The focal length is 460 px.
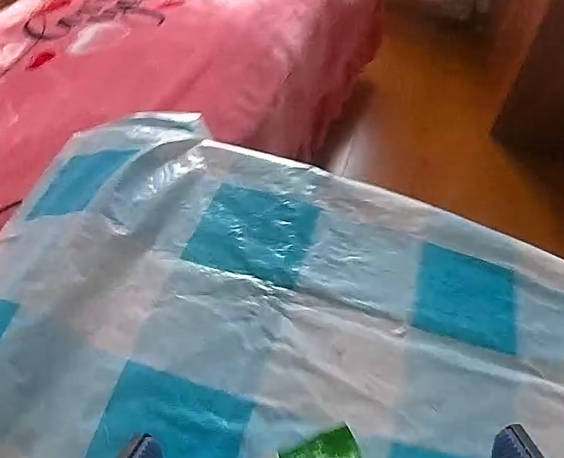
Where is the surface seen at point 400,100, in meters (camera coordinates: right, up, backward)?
(0.381, 0.438, -1.458)

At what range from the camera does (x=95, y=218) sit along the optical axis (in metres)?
0.22

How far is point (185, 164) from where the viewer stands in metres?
0.26

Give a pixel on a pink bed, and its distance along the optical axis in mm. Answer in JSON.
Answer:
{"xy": [108, 46], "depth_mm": 576}

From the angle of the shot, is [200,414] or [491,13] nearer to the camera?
[200,414]

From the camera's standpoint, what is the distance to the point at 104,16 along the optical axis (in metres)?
0.67

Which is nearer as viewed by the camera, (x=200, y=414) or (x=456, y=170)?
(x=200, y=414)

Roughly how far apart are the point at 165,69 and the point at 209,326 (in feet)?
1.36

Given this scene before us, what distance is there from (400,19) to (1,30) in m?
1.82

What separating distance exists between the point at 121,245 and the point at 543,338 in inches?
8.55

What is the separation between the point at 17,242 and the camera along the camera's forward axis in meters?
0.21

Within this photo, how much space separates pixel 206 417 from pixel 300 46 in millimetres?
656

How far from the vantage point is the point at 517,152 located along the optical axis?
1.35 meters

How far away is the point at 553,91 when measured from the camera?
1.22 m

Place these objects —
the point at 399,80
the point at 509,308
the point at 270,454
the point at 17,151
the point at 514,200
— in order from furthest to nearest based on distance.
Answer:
1. the point at 399,80
2. the point at 514,200
3. the point at 17,151
4. the point at 509,308
5. the point at 270,454

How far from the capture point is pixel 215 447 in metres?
0.16

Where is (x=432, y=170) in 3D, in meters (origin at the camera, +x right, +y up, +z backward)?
(0.409, 0.171, -1.217)

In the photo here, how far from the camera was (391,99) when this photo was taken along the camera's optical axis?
4.765 ft
